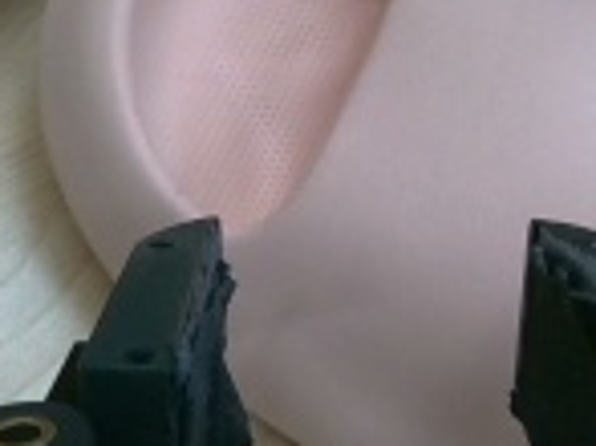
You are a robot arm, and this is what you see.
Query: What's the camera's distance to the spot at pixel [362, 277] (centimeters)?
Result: 14.9 cm
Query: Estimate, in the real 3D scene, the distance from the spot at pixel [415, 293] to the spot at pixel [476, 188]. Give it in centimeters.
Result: 2.0 cm
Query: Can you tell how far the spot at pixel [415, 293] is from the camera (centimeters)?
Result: 14.6 cm
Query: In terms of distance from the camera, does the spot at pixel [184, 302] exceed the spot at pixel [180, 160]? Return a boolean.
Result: false
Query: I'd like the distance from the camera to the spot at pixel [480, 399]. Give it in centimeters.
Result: 14.8 cm
